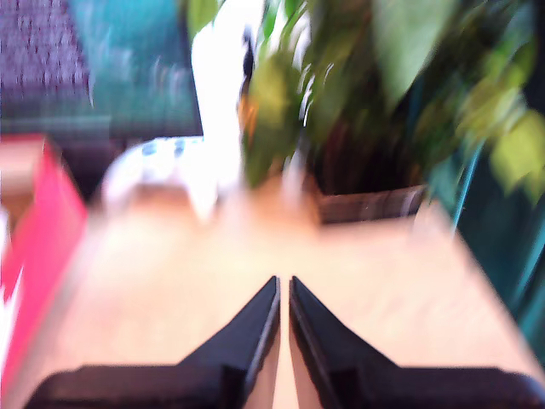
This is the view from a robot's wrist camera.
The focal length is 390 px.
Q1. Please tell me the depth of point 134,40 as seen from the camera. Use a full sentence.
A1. Point 134,40 is at a depth of 356mm.

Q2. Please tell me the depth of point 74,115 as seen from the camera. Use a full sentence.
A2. Point 74,115 is at a depth of 400mm.

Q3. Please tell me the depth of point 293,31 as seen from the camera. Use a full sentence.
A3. Point 293,31 is at a depth of 390mm.

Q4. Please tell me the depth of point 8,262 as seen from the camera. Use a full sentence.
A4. Point 8,262 is at a depth of 354mm.

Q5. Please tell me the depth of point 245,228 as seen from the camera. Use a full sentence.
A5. Point 245,228 is at a depth of 510mm.

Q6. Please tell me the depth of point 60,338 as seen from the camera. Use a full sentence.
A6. Point 60,338 is at a depth of 396mm.

